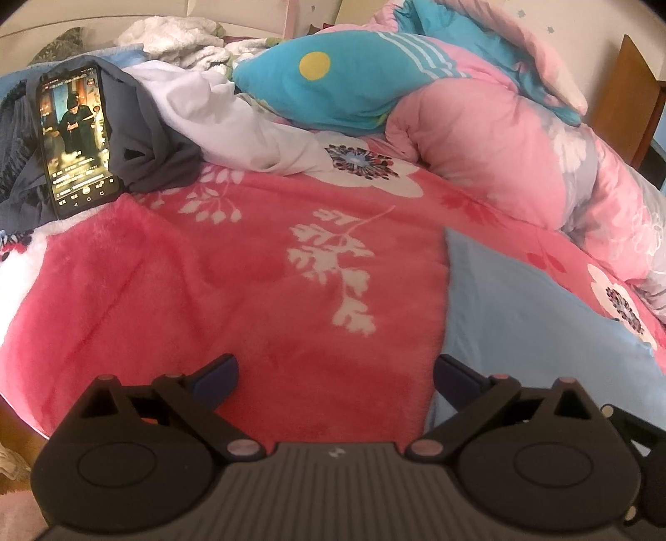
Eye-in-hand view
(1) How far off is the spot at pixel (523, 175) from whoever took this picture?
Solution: about 449mm
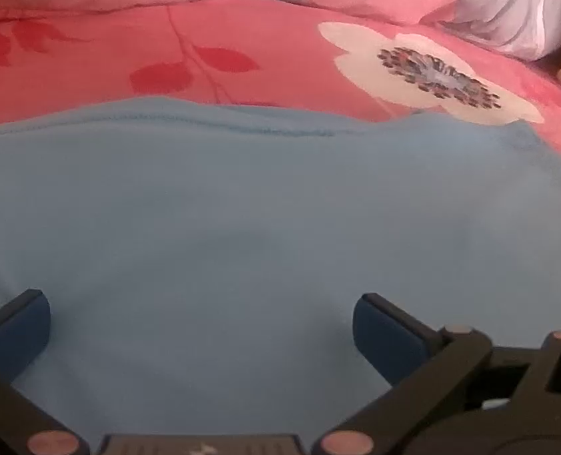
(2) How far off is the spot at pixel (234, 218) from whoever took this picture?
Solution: about 194mm
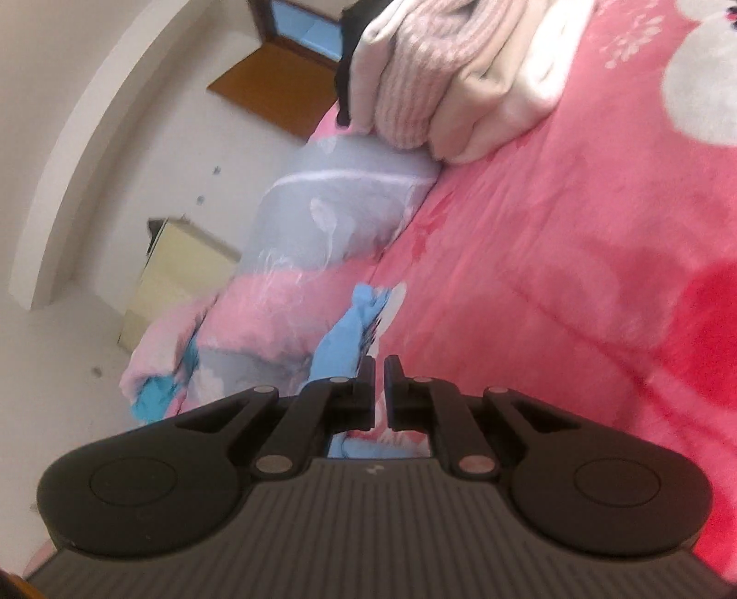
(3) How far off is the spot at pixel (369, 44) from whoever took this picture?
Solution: about 253mm
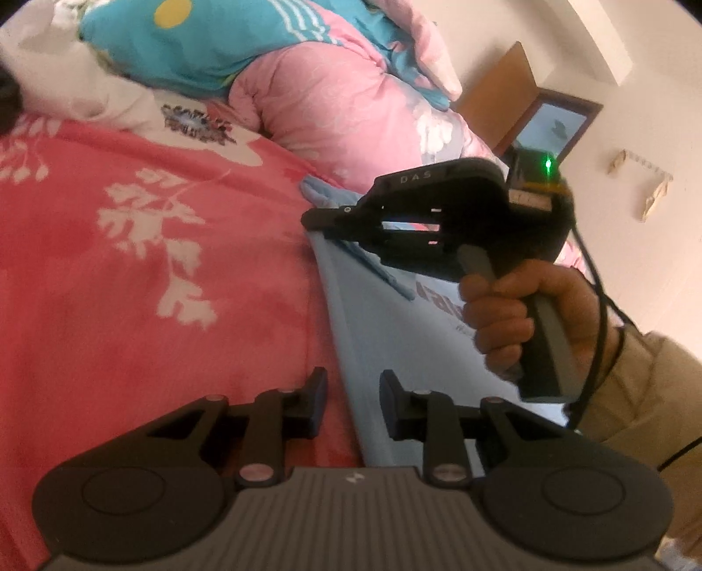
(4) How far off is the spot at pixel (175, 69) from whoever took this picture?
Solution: about 328mm
